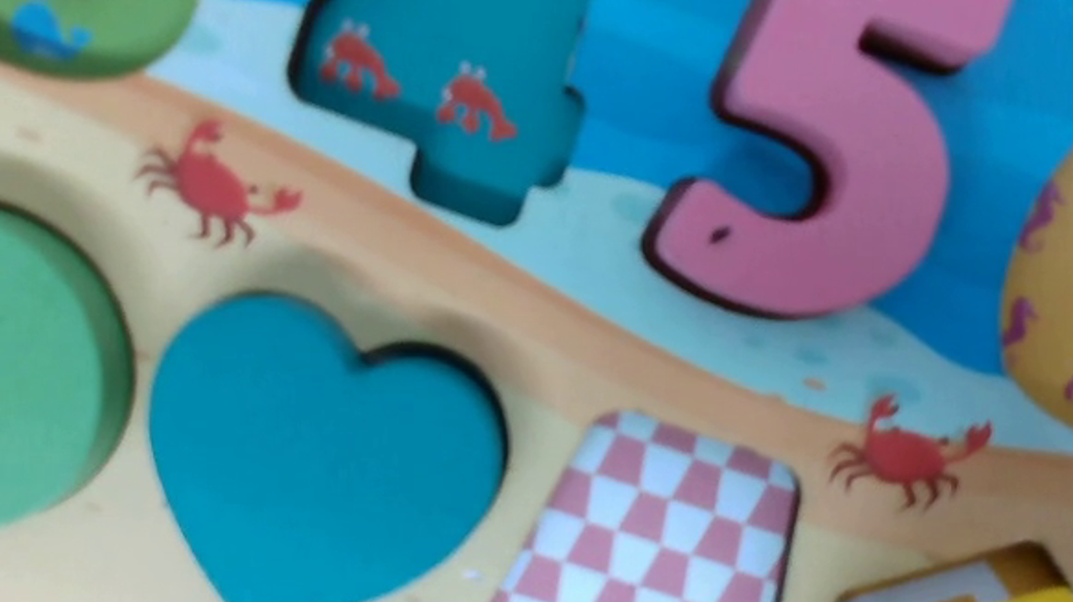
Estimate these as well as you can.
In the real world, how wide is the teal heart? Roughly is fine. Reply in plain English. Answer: The span of the teal heart from edge to edge is 29 mm.
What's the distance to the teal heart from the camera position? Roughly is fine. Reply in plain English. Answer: The camera sees the teal heart at a depth of 96 mm.
